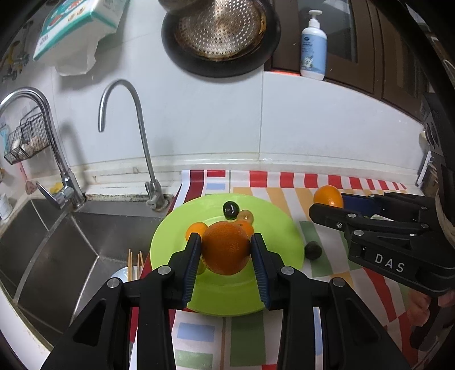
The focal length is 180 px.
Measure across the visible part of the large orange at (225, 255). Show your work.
Actual span ≈ 3.8 cm
Endpoints: (225, 221), (225, 275)
Apparent span = 275 − 221 = 54 px
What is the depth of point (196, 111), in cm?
33.7
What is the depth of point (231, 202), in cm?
28.9
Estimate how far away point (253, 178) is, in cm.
39.5
